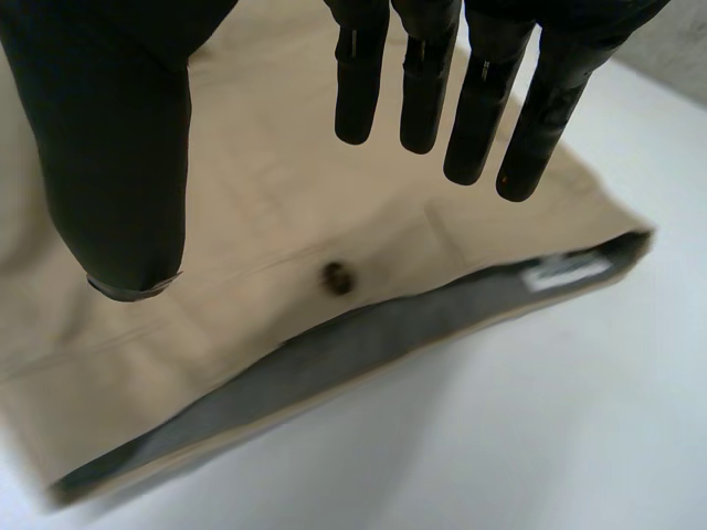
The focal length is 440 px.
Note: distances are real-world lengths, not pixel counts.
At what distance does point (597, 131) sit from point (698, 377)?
286 mm

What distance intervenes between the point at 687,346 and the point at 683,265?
8.6cm

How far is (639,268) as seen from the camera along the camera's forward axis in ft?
1.049

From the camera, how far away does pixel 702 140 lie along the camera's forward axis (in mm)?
514

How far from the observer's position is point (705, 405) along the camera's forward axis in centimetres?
25.2

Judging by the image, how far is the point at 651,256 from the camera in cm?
33.2

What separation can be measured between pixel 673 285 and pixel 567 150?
0.156 m

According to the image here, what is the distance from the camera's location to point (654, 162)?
1.452 feet

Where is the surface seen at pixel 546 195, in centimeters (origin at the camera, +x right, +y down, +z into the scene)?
(16.1, -5.4, 35.4)

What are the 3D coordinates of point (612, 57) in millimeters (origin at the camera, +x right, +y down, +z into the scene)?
(389, -301, 637)

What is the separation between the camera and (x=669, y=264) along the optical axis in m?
0.332

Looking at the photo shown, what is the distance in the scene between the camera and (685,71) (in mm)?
590

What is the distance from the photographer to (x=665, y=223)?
1.211 feet

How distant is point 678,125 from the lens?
52.8 cm

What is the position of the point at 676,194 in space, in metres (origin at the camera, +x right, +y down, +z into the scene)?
(0.310, -0.063, 0.409)
